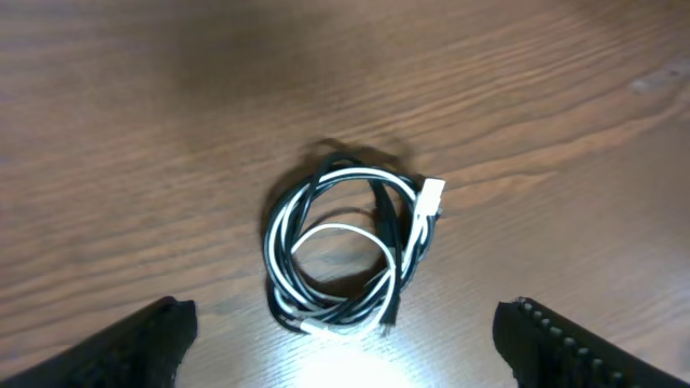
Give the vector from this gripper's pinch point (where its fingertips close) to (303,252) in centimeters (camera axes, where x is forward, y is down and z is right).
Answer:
(15.5, 0.8, -3.0)

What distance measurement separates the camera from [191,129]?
0.235 m

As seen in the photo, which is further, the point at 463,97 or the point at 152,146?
the point at 463,97

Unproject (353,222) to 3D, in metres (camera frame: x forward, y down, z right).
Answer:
(0.258, 0.021, 0.004)

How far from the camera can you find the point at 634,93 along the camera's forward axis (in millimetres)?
308

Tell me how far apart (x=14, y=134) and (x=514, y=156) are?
1.147ft

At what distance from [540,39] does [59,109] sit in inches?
14.11

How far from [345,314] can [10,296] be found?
8.24 inches

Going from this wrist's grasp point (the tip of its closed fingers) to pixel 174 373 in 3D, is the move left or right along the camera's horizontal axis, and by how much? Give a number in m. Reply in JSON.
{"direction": "left", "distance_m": 0.045}

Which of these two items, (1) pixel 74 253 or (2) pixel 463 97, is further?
(2) pixel 463 97

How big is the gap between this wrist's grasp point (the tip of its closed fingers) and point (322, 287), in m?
0.162

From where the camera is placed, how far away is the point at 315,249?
25.2 centimetres

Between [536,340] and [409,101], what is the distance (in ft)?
0.696

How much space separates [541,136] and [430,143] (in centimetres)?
10.0

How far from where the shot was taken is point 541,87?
28.9 cm

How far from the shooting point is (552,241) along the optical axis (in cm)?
29.2

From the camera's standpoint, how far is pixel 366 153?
0.259 meters

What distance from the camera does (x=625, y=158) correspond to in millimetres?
307

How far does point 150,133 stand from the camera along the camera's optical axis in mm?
230

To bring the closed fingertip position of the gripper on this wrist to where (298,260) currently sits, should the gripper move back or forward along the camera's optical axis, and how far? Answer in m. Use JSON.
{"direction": "forward", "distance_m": 0.154}

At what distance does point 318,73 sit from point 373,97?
44 millimetres

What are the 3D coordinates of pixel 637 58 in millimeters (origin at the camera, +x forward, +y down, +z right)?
(309, -121, 259)

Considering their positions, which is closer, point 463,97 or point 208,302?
point 208,302

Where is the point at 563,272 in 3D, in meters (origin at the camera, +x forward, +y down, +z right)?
(0.294, 0.066, 0.183)

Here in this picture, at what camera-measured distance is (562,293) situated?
294 millimetres
